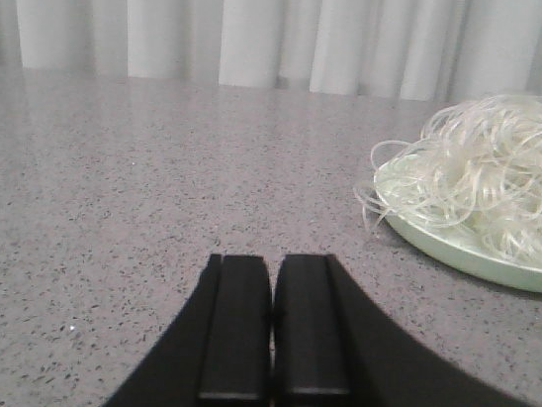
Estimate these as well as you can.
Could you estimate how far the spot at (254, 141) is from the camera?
18.9 inches

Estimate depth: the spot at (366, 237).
12.6 inches

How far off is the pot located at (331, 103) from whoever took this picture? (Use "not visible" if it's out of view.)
not visible

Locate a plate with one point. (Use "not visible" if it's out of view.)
(473, 252)

